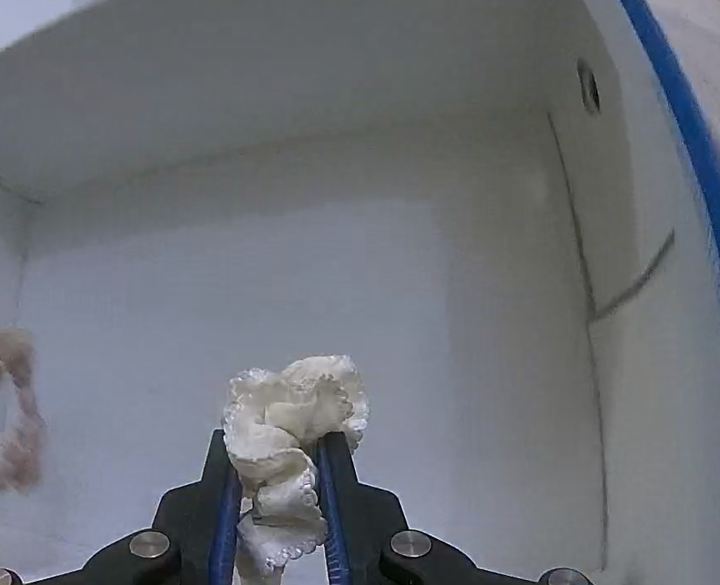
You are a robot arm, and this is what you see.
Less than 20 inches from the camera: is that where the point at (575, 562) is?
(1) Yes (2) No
(1)
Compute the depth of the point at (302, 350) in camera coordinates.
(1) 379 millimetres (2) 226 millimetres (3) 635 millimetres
(2)
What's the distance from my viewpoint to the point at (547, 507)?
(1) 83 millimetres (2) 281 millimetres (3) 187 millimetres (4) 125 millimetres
(3)
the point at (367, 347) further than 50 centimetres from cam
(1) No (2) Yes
(1)
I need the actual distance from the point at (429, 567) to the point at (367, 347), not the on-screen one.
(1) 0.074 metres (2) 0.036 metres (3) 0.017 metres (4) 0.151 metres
(4)
